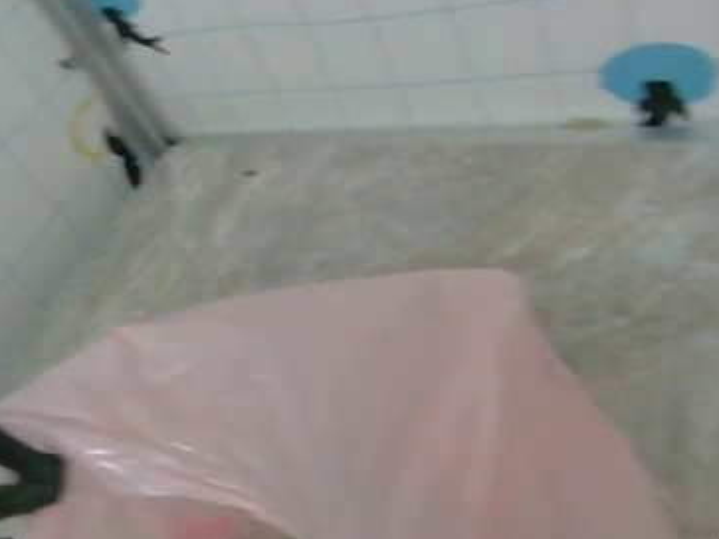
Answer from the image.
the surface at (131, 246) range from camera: 79 centimetres
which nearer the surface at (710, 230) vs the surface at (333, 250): the surface at (710, 230)
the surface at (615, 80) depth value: 63 centimetres
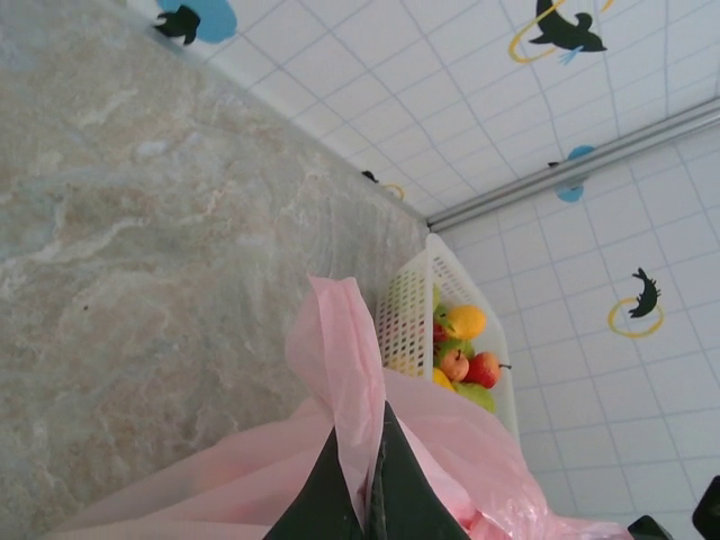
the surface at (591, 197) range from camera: 81 centimetres
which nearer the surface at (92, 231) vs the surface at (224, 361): the surface at (92, 231)
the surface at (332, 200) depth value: 60 centimetres
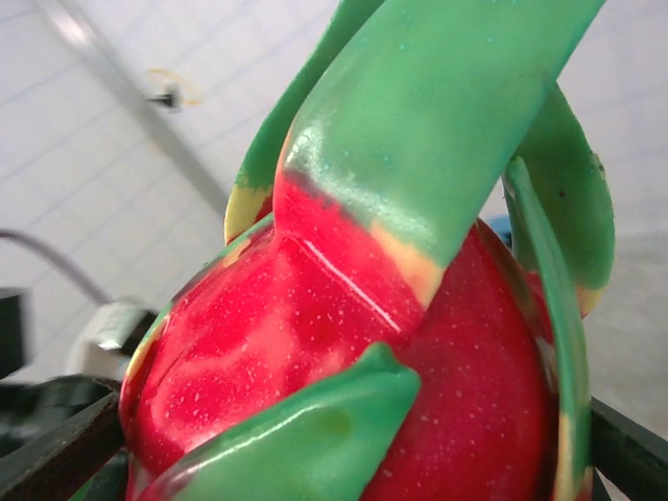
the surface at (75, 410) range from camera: 27 centimetres
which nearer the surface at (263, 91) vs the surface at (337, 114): the surface at (337, 114)
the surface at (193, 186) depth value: 90 centimetres
